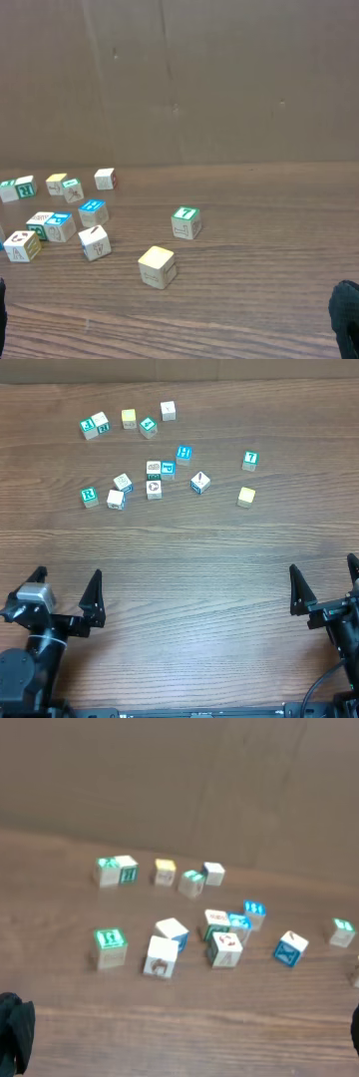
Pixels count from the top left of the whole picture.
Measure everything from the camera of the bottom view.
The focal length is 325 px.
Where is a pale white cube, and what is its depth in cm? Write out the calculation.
Location: (161, 957)
Endpoints: (157, 975), (165, 938)
Span in pixels = sqrt((165 - 157)**2 + (975 - 938)**2) = 38 px
Physical span ~ 4.1 cm
Depth = focal length * physical span / span in pixels = 325 * 4.1 / 38 = 35.1 cm
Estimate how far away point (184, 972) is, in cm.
36.9
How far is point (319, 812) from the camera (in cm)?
64.1
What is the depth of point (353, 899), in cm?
66.7
